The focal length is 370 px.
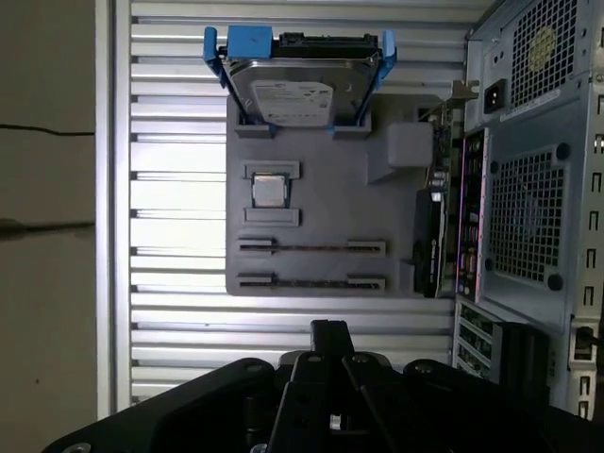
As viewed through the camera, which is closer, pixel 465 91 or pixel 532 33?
pixel 465 91

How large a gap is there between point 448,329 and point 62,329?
1.262 m

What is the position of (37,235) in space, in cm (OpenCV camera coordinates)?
(-39.1, 0.7, 54.3)

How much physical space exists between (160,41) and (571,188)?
383 mm

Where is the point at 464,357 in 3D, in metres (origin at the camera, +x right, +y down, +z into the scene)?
(0.158, 0.123, 0.361)

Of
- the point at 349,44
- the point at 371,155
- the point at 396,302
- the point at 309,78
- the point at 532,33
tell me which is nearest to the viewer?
the point at 349,44

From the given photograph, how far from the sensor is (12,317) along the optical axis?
120.4 cm

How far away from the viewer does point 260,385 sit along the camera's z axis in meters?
0.105

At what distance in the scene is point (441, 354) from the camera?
391 millimetres

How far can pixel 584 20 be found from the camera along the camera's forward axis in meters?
0.216

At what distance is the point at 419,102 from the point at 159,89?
0.265 metres

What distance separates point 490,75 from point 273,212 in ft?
0.801

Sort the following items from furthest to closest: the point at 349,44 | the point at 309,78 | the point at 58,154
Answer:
the point at 58,154 > the point at 309,78 > the point at 349,44

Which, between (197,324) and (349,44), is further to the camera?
(197,324)

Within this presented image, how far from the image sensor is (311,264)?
38.0 cm

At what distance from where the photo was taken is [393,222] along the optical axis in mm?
378

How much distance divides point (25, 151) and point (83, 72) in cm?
31.5

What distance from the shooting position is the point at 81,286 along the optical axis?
1.197 meters

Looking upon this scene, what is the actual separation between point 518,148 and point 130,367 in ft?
1.374

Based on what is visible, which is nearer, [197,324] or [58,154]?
[197,324]

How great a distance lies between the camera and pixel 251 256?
1.233 ft

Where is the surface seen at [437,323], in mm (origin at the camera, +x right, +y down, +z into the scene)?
(141, 97, 390)

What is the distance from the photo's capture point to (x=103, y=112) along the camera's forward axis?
1.241 feet
